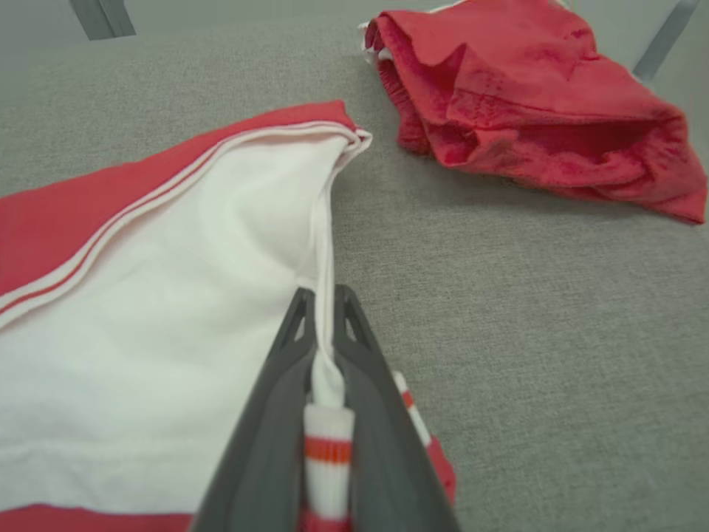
the spot at [127, 316] z distance from camera	12.2 cm
depth at the spot at [580, 244]	18.5 cm
shallower of the spot at [306, 50] and the spot at [459, 277]	the spot at [459, 277]
the spot at [48, 207] distance from viewpoint	16.3 cm
